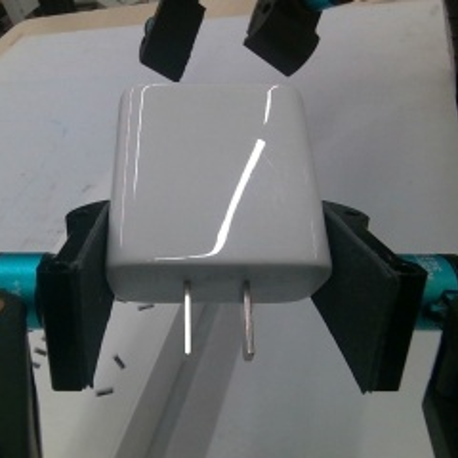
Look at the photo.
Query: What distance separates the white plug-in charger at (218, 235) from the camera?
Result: 8.9 cm
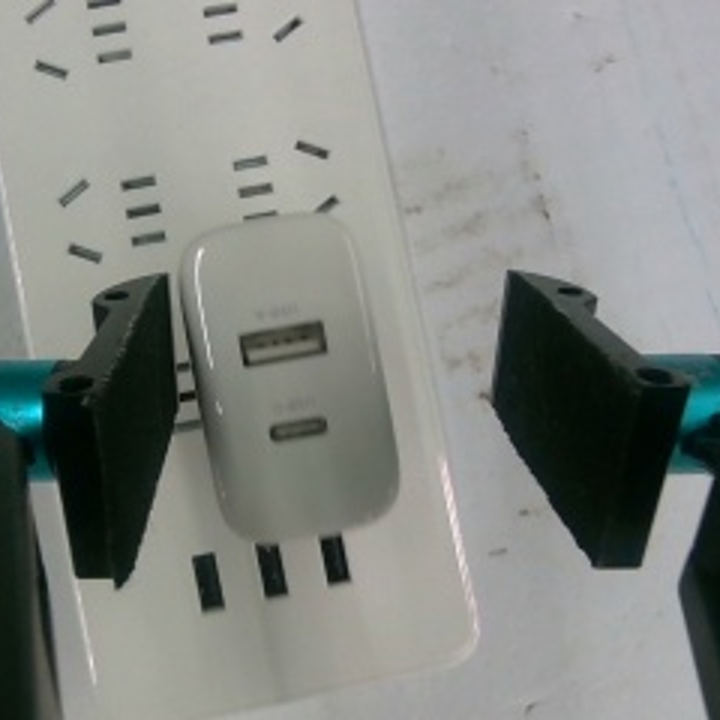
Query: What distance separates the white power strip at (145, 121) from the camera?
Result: 14.5 cm
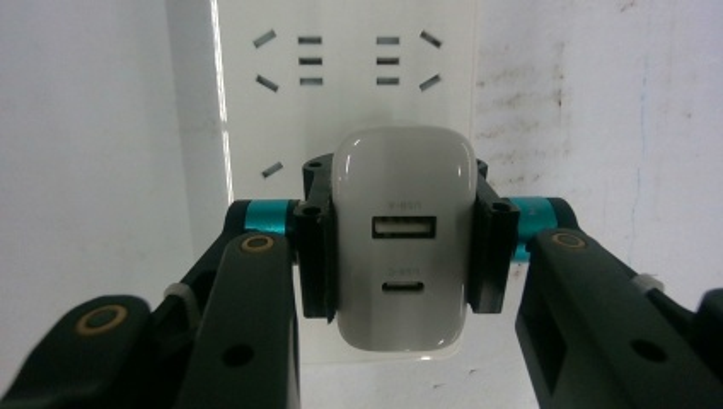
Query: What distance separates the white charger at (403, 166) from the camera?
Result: 8.5 cm
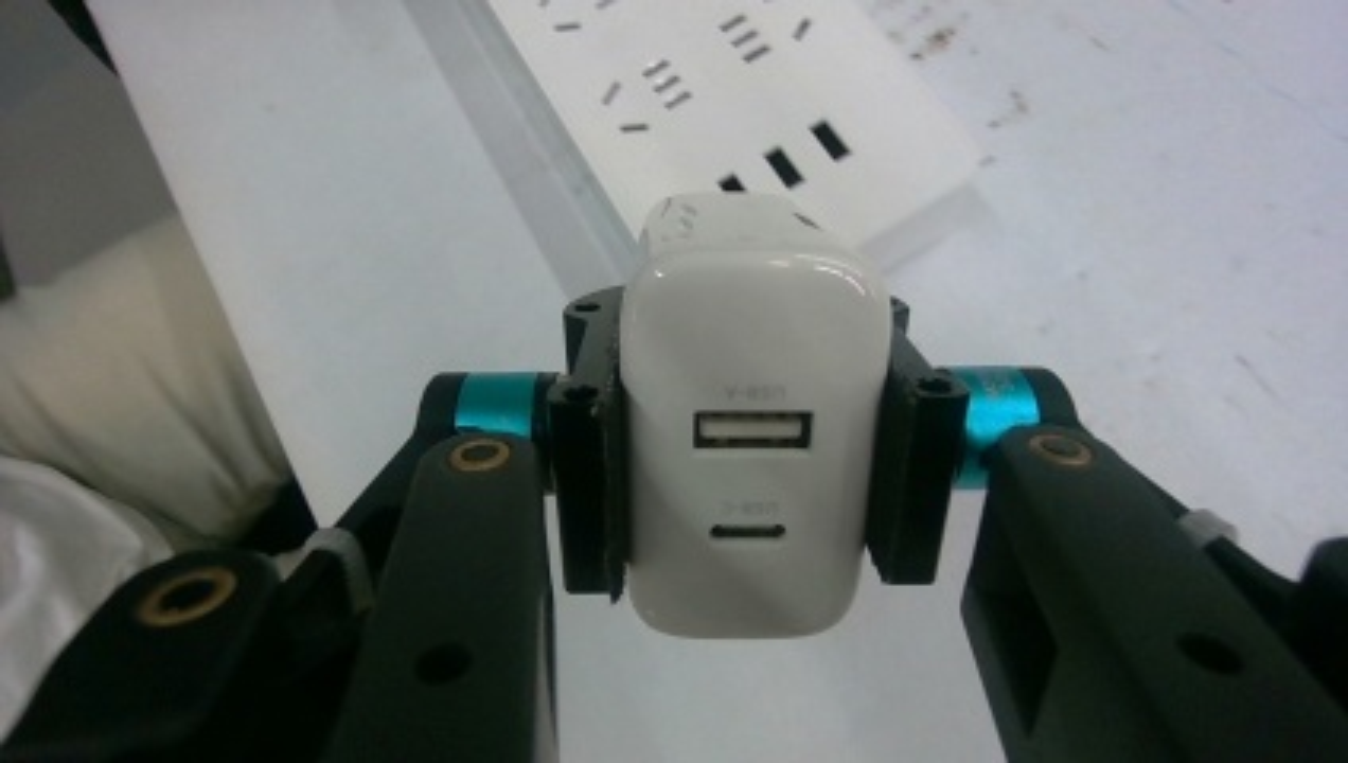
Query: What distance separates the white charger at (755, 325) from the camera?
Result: 8.5 cm
